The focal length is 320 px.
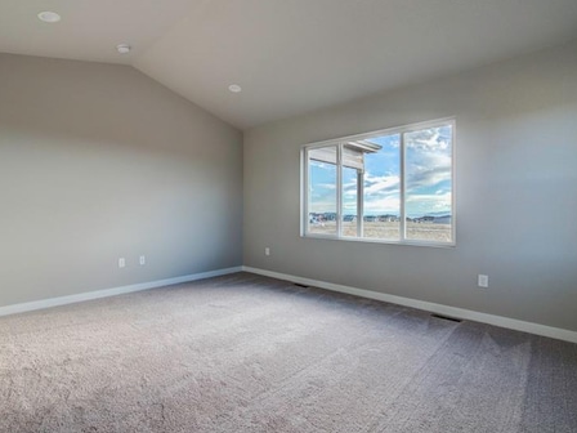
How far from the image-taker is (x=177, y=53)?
3.92 m

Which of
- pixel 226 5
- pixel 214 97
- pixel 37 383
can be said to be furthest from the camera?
pixel 214 97

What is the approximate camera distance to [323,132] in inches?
194

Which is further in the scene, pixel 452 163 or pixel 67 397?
pixel 452 163

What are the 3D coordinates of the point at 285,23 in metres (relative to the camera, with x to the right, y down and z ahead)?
(-0.06, -1.97, 3.24)

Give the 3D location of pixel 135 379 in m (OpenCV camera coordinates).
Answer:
(-1.11, 1.17, 2.23)

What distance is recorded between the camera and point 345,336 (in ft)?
10.3

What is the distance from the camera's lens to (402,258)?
421 centimetres

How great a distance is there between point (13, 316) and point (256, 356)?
9.57ft

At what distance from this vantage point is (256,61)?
3938 millimetres

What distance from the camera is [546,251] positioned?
332cm

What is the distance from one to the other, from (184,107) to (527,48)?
439cm

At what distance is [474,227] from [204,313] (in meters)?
3.11

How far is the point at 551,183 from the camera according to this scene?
10.8 ft

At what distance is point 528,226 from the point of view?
3392mm

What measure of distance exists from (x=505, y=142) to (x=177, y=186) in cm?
427

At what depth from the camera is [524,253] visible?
11.2 ft

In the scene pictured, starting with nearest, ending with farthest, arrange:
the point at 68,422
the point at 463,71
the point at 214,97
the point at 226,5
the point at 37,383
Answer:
the point at 68,422
the point at 37,383
the point at 226,5
the point at 463,71
the point at 214,97

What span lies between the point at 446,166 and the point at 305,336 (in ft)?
8.24

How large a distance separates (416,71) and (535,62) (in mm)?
1033

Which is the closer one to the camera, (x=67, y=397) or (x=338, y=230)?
(x=67, y=397)

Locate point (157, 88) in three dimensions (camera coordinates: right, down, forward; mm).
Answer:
(-2055, -1992, 4726)

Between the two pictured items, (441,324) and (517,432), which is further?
(441,324)
